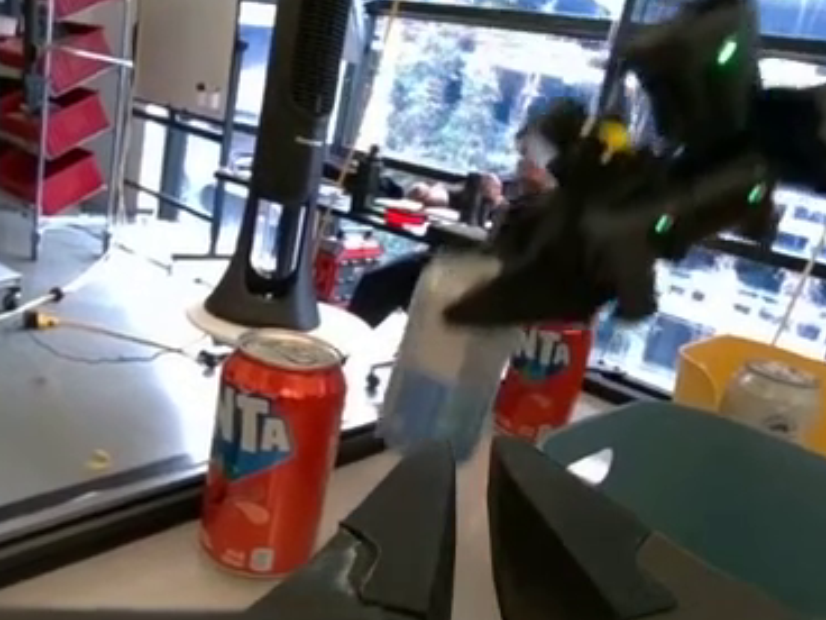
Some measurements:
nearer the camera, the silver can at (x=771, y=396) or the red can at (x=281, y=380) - the red can
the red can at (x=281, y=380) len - 129 mm
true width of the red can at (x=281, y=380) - 62 mm
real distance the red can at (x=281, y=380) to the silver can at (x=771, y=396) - 369 mm
